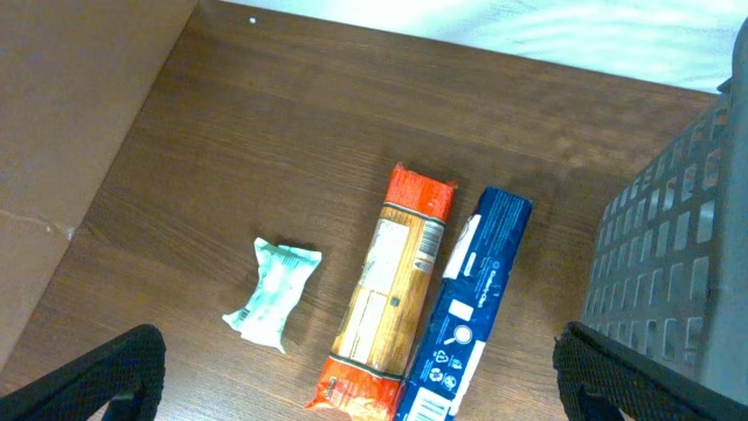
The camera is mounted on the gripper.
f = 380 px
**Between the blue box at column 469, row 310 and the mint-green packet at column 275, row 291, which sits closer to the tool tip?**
blue box

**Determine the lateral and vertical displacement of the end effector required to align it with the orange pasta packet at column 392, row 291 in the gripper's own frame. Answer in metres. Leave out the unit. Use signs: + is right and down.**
0.019, 0.197

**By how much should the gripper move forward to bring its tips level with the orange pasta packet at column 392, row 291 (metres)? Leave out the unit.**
0.273

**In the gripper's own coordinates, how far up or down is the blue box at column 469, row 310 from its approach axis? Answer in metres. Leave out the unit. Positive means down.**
0.183

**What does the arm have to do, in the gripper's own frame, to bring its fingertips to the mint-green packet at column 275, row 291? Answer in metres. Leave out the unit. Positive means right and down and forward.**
-0.116, 0.205, 0.282

